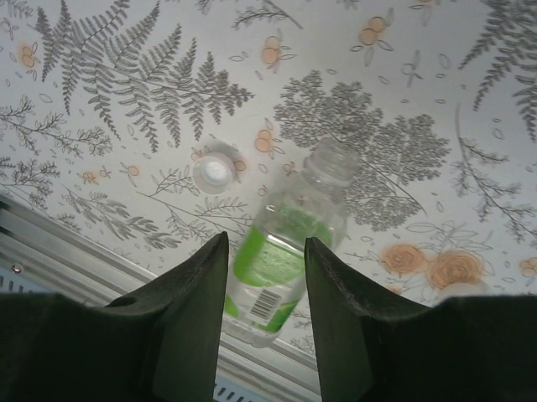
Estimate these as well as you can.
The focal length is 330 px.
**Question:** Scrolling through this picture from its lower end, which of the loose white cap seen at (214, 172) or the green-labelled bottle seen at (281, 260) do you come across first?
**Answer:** the green-labelled bottle

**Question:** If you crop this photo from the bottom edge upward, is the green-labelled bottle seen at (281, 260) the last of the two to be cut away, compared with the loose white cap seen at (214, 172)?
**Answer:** no

